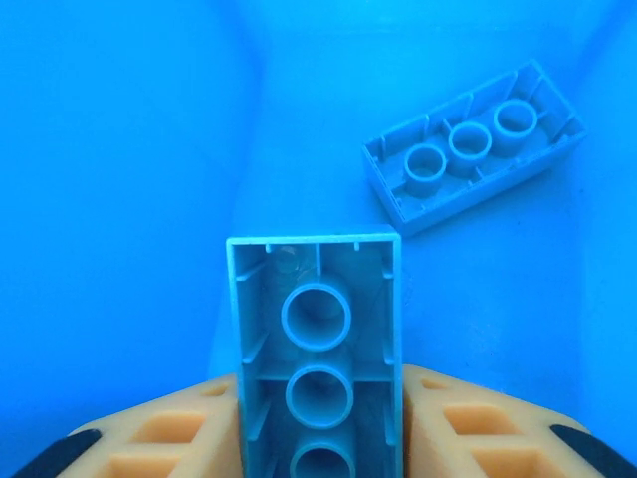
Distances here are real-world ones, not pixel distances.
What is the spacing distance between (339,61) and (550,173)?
0.311ft

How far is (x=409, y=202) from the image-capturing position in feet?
0.456

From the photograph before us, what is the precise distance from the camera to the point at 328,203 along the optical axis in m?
0.151

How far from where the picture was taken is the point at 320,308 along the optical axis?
84mm

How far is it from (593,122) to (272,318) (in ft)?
0.410

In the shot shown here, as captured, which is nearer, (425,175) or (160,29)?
(160,29)

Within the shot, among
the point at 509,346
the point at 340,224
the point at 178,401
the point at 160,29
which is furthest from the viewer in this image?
the point at 340,224

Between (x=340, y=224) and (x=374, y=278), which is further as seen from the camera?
(x=340, y=224)

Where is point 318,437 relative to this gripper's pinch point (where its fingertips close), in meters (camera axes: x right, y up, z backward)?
(-0.001, -0.005, 0.015)

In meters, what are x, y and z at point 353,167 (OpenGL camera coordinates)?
(0.013, 0.028, -0.154)

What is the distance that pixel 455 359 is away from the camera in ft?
0.424

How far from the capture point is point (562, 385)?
0.394ft

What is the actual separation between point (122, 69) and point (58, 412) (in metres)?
0.079

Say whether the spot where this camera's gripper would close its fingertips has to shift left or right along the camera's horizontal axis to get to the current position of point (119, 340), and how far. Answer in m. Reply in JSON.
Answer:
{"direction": "left", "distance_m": 0.052}

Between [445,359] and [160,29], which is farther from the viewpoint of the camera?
[445,359]

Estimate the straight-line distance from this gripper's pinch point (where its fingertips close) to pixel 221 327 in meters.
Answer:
0.063

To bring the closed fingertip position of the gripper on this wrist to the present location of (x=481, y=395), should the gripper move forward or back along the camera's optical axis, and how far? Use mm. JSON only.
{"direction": "back", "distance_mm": 20}

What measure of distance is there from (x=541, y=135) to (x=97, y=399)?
15.5 centimetres

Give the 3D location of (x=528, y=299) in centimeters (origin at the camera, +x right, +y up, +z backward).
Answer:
(7.0, -2.0, -12.9)

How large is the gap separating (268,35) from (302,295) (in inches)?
5.07

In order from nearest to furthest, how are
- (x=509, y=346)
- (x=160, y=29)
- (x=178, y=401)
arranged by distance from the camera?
1. (x=178, y=401)
2. (x=160, y=29)
3. (x=509, y=346)

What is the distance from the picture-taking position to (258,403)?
8.1 centimetres

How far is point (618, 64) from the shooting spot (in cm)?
11.9

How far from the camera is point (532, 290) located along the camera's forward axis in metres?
0.130

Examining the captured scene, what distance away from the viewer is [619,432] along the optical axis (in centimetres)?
10.3

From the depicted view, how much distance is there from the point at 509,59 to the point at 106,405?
17.9 cm

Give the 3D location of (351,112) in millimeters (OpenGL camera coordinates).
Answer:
(13, 52, -159)
